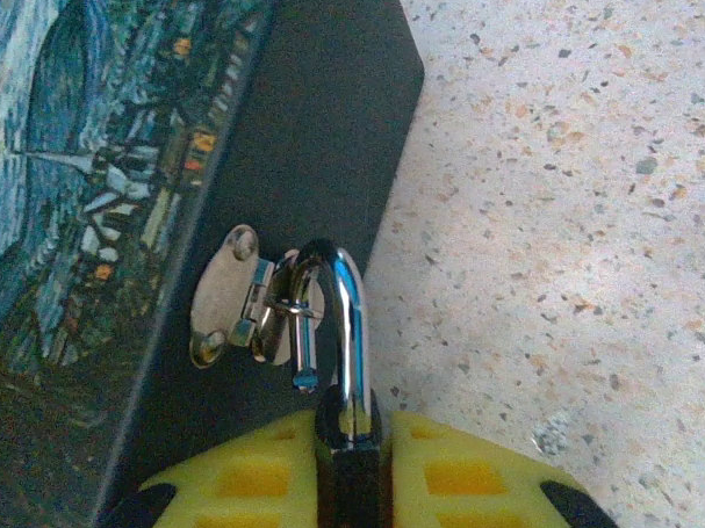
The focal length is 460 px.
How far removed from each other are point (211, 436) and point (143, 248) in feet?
0.116

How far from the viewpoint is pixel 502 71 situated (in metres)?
0.131

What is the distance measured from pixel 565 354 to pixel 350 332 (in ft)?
0.221

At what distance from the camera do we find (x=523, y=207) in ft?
0.401

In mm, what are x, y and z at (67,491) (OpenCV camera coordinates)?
(-40, 32, 63)

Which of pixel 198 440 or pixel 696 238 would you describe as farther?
pixel 696 238

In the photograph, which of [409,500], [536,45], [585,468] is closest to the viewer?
[409,500]

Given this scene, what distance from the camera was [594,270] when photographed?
114 mm

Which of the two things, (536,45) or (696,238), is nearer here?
(696,238)

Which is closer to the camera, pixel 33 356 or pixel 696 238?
pixel 33 356

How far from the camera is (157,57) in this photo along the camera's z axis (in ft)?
0.229

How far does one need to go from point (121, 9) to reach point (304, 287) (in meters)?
0.055

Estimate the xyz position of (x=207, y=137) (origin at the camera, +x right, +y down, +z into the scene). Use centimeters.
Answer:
(-2.1, -1.8, 6.4)

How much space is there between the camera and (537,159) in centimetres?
12.3

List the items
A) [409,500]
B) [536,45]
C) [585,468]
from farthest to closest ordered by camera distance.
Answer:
1. [536,45]
2. [585,468]
3. [409,500]

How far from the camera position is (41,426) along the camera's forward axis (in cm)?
6.6

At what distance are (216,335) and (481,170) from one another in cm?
8.9

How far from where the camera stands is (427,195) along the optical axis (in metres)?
0.132

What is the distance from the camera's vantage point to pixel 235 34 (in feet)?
0.216

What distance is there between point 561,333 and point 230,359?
0.268 feet

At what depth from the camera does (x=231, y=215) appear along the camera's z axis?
6.9 centimetres

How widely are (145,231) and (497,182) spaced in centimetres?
9.4

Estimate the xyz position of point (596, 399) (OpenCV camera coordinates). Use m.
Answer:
(0.058, 0.033, 0.108)
